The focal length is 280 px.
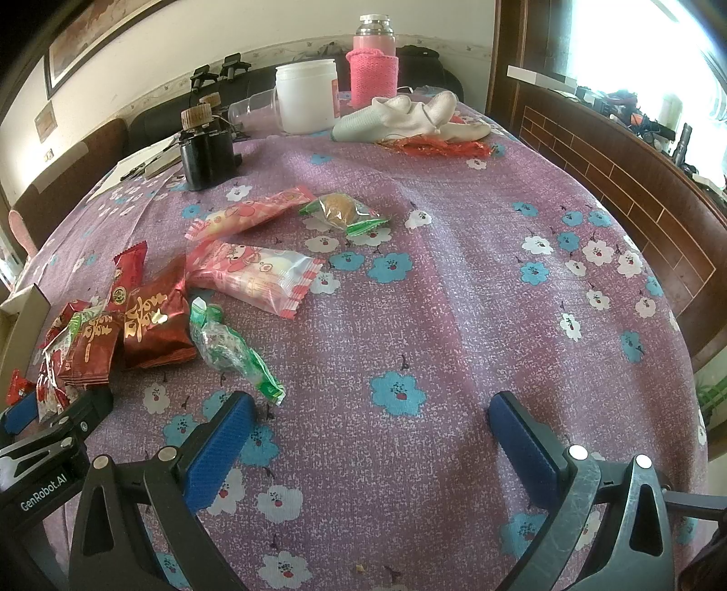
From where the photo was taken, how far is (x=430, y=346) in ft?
0.416

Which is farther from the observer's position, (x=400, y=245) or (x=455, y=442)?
(x=400, y=245)

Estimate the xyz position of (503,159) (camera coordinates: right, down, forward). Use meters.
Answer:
(0.136, -0.157, 0.233)

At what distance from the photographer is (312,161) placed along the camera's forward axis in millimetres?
218

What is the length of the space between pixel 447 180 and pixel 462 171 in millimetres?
28

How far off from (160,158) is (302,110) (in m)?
0.289

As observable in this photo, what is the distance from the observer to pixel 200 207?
0.211m

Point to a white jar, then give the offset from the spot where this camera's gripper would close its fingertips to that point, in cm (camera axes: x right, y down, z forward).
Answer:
[307,98], offset (-8.3, -31.1, 14.6)

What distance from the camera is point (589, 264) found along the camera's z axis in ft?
0.516

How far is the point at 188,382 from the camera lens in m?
0.116

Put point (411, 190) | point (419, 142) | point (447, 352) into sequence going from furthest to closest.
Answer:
point (419, 142) → point (411, 190) → point (447, 352)

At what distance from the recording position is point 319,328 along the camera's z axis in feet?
0.439

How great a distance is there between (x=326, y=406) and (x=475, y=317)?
0.083m

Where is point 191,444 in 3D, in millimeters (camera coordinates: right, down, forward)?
(-55, 40, 66)

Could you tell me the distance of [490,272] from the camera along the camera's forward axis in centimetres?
15.5

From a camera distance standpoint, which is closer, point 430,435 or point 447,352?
point 430,435

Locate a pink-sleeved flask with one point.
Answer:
(373, 73)

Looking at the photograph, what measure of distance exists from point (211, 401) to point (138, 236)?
0.206 meters

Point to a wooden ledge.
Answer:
[614,182]

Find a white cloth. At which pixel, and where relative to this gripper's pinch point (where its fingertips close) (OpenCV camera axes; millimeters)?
(409, 118), offset (37, -226, 95)

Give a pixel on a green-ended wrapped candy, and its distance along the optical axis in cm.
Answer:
[227,350], 10.8 cm

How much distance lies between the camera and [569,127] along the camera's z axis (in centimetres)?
58.8
